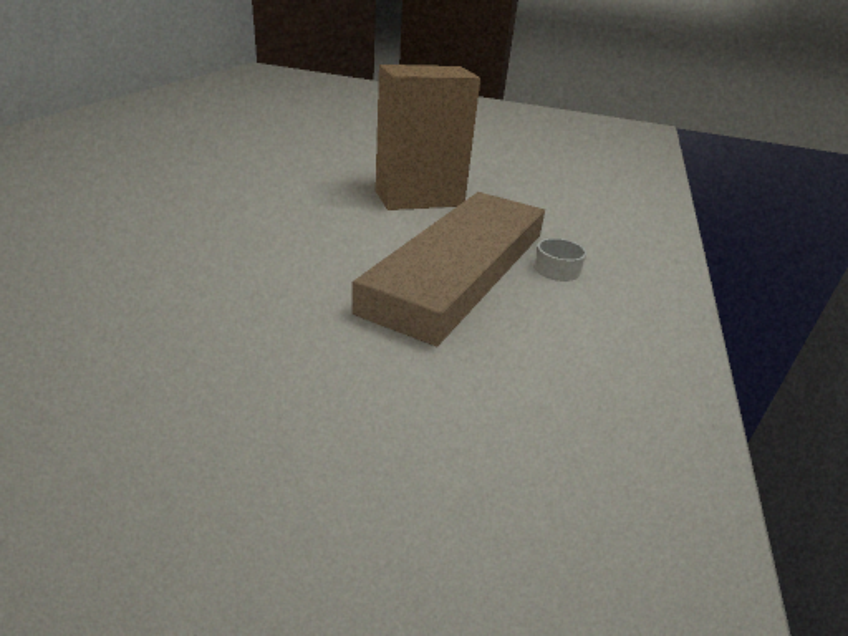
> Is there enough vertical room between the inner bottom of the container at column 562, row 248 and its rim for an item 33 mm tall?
No.
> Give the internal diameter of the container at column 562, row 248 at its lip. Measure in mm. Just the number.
34
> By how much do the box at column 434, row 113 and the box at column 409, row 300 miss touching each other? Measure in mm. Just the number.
26
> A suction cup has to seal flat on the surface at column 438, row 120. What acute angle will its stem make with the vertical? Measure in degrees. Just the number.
90
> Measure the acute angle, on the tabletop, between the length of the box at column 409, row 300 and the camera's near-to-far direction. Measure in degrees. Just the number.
26
